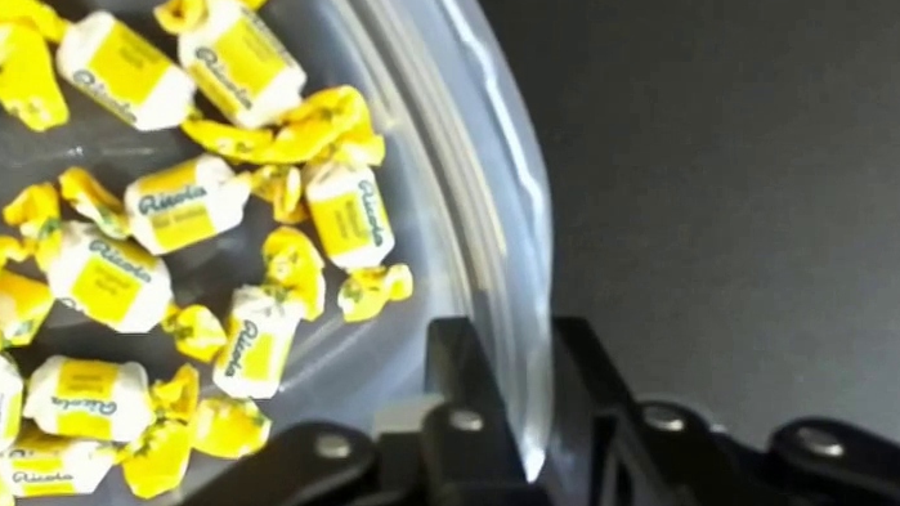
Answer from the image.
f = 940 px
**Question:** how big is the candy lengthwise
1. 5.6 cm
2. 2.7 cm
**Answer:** 2. 2.7 cm

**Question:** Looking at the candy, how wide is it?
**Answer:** 1.6 cm

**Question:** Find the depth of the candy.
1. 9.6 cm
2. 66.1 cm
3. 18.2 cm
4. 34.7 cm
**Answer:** 3. 18.2 cm

